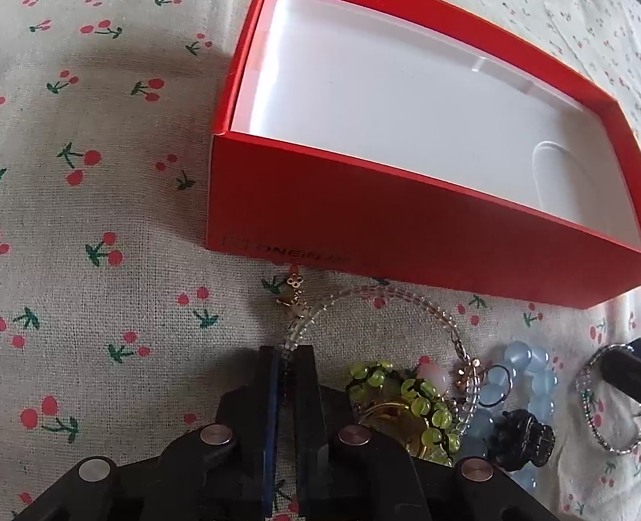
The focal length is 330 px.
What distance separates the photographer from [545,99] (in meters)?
0.146

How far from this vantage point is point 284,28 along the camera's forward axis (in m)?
0.114

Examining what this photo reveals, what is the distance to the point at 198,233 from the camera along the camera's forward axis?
119 millimetres

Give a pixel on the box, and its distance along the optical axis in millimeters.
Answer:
(420, 235), 102 millimeters

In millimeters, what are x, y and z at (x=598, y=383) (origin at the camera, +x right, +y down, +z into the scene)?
(140, 61, 151)

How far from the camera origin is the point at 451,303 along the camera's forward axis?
0.458 ft

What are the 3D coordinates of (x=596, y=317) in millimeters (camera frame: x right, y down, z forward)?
(142, 30, 161)

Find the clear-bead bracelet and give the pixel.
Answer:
[399,296]

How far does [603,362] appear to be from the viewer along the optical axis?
15.5 centimetres

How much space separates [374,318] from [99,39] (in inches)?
6.15

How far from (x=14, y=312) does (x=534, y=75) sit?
0.221 meters

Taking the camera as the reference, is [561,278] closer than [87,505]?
No

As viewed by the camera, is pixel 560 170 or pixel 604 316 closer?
pixel 560 170

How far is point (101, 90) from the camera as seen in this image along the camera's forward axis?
0.389ft

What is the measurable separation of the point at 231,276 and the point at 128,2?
0.139 m

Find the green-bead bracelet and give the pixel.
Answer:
[420, 404]

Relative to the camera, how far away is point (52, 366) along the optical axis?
90 mm

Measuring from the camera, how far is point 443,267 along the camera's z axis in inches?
4.80

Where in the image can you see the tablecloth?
(24, 161)

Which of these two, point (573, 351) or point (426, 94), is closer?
point (426, 94)

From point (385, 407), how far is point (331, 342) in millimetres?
27
